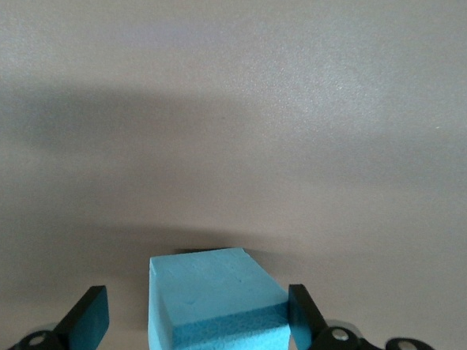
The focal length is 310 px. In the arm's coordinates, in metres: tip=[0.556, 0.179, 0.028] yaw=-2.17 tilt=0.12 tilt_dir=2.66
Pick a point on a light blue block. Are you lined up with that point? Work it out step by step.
Light blue block: pixel (217, 312)
Where the gripper would land: (198, 288)
Offset right in the picture ~ 0.010 m
Offset up in the picture ~ 0.006 m, after correcting for the viewing angle (in raw pixels, the point is below the landing spot)
Picture right, in the arm's axes = (cos(yaw), sin(yaw)) = (cos(-2.17), sin(-2.17)) = (-0.564, -0.826)
Picture up, in the arm's axes = (-sin(yaw), cos(yaw)) = (0.826, -0.564)
Move = offset right * picture right + offset up * picture up = 0.010 * (-0.564, -0.826) + 0.006 * (0.826, -0.564) = (-0.001, -0.012) m
New position = tip + move = (0.556, 0.179) + (-0.001, -0.012) = (0.555, 0.167) m
Length of the move = sqrt((-0.001)**2 + (-0.012)**2) = 0.012 m
Lined up (within 0.02 m)? 0.012 < 0.02, so yes
